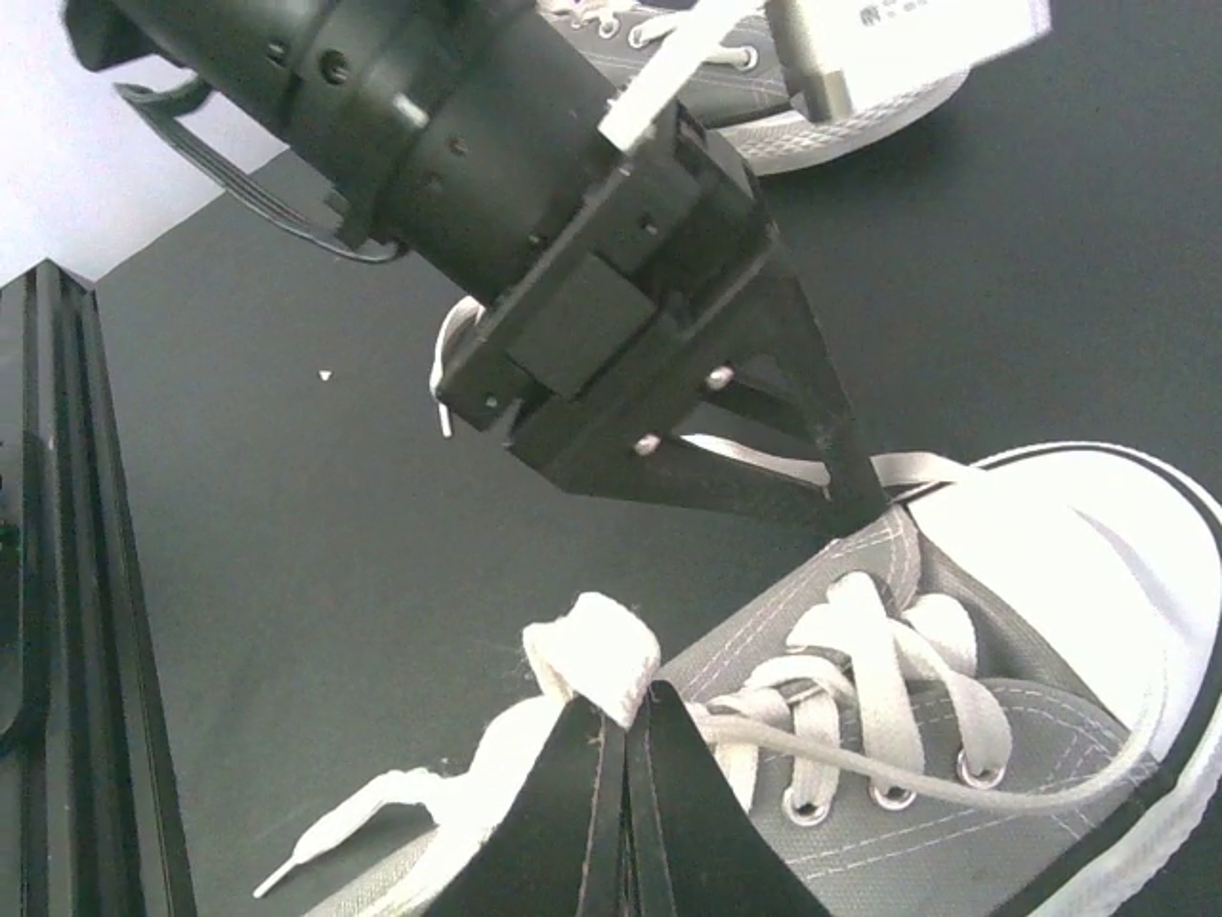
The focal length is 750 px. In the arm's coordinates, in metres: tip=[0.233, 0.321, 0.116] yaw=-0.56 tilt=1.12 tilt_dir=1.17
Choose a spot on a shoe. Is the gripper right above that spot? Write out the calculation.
Shoe: pixel (736, 94)
Where the gripper would land: (625, 720)
Error right in the picture ≈ 0.028 m
Error up in the picture ≈ 0.262 m
Picture right, in the arm's axes = (cos(yaw), sin(yaw)) = (cos(-0.56), sin(-0.56)) = (0.847, -0.531)
Picture up, in the arm's axes = (-sin(yaw), cos(yaw)) = (0.531, 0.847)
Move = error right × picture right + error up × picture up = 0.028 × (0.847, -0.531) + 0.262 × (0.531, 0.847) = (0.163, 0.207) m
Target = tip + move = (0.233, 0.321) + (0.163, 0.207) = (0.396, 0.528) m
Distance to move = √(0.163² + 0.207²) = 0.263 m
Lined up (within 0.02 m)? 0.263 ≥ 0.02, so no
